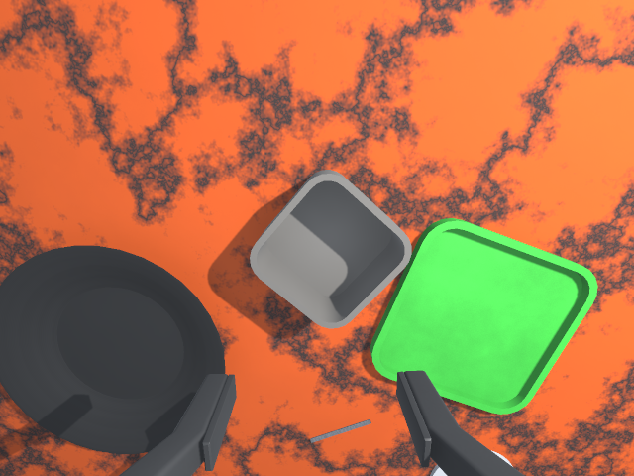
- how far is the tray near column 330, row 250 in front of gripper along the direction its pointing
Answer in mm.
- The axial distance from the jaws to the tray near column 330, row 250 is 147 mm.
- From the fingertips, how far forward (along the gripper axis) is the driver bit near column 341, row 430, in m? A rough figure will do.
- The forward offset of the driver bit near column 341, row 430 from the gripper's fingertips along the gripper's pointing direction is 0.15 m.
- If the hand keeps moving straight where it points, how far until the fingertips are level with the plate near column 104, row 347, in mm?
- The approach-axis offset between the TCP and the plate near column 104, row 347 is 152 mm.
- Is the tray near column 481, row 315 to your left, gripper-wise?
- nope
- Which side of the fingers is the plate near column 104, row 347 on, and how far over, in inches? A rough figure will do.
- The side-to-side move that centers the gripper on the plate near column 104, row 347 is 7 in left.
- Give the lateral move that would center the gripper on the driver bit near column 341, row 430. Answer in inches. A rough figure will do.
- The left/right gap between the gripper fingers and the driver bit near column 341, row 430 measures 1 in right.
